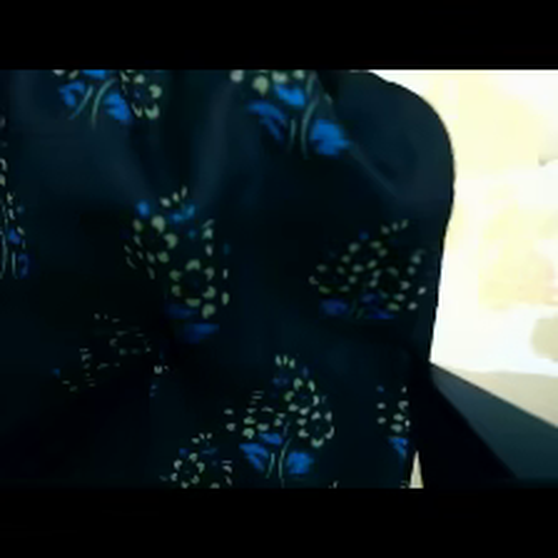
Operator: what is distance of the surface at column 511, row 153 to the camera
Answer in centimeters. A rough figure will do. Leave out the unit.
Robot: 16
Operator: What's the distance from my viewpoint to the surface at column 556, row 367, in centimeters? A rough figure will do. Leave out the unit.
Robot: 17
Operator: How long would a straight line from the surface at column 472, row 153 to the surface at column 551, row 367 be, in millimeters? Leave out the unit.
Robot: 66
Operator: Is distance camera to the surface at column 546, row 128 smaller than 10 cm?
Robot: nope
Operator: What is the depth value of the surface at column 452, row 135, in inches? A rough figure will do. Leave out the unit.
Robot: 6
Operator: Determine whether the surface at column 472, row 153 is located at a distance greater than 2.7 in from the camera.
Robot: yep
